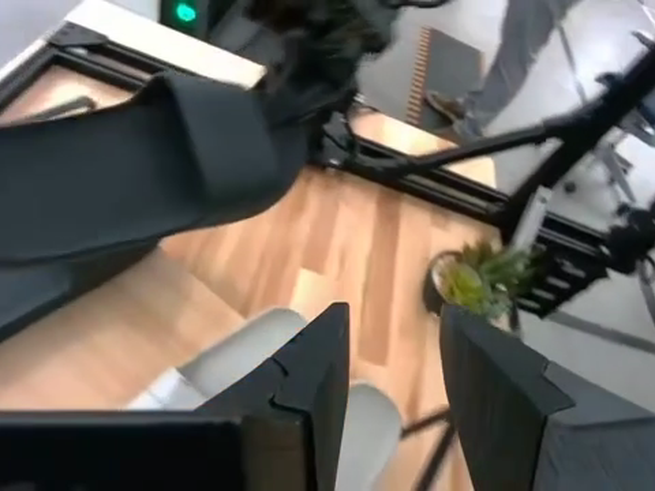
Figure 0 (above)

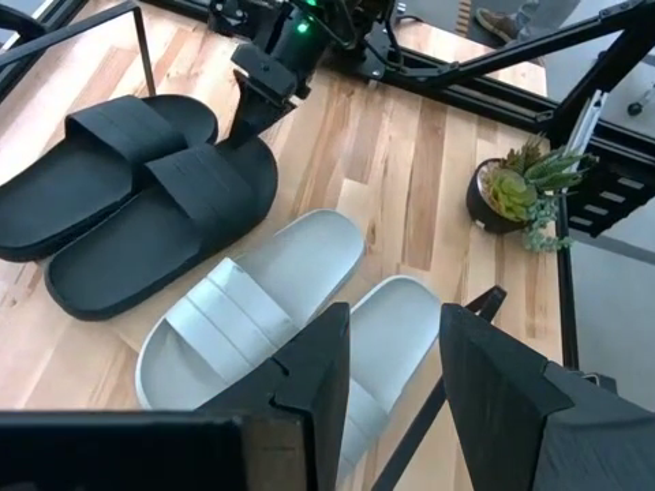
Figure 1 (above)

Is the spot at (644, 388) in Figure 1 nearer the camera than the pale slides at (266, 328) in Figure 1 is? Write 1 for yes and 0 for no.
0
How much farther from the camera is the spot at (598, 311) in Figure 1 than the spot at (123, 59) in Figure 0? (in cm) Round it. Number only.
92
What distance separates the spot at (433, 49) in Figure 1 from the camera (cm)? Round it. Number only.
75
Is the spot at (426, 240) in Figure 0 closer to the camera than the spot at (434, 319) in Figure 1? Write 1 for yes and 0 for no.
0
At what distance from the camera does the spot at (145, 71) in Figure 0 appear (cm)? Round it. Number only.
69
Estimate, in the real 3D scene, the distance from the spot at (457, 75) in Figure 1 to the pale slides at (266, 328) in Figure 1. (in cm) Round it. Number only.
50
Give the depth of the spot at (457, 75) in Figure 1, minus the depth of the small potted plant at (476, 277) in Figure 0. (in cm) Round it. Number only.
10
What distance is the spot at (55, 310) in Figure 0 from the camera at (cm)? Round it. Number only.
42
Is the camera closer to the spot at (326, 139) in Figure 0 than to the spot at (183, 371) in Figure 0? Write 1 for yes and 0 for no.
0
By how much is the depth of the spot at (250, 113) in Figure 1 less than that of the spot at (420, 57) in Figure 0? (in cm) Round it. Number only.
217
